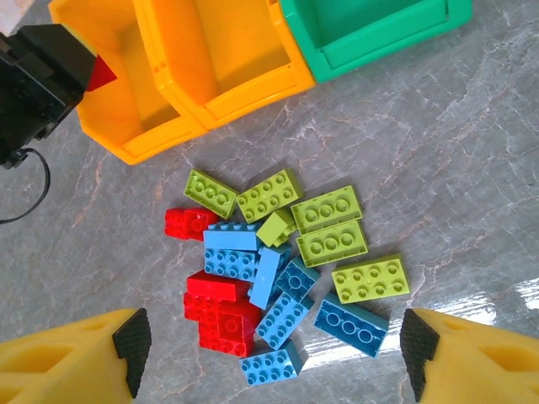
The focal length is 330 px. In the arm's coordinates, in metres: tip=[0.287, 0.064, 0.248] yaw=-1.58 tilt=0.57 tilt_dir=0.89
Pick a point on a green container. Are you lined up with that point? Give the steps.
Green container: pixel (379, 42)
Going straight down, the gripper lands at: (387, 212)
Offset right in the image ≈ -0.005 m
Offset up in the image ≈ 0.138 m
Image right, in the arm's axes = (cos(yaw), sin(yaw)) = (cos(-1.58), sin(-1.58)) = (-0.009, -1.000)
Image up, in the arm's axes = (-sin(yaw), cos(yaw)) = (1.000, -0.009)
Move = offset right × image right + offset up × image up = -0.005 × (-0.009, -1.000) + 0.138 × (1.000, -0.009) = (0.138, 0.004) m
Goal = tip + move = (0.287, 0.064) + (0.138, 0.004) = (0.425, 0.068) m
Length of the move = √(0.138² + 0.004²) = 0.138 m
Lined up (within 0.02 m)? 0.138 ≥ 0.02, so no
